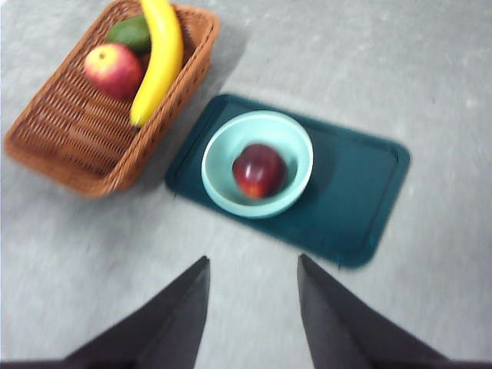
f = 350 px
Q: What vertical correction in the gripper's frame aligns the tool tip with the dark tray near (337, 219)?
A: Down: 4.1in
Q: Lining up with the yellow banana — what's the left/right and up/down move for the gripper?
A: Left: 4.3in / up: 3.7in
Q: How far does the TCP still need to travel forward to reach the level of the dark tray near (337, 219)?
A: 9.3in
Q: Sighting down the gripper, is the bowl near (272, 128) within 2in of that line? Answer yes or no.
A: Yes
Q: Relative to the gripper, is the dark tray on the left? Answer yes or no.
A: No
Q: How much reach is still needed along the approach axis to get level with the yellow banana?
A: 14.7in
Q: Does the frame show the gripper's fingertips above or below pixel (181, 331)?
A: Above
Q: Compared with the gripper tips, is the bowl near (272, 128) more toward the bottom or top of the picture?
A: Top
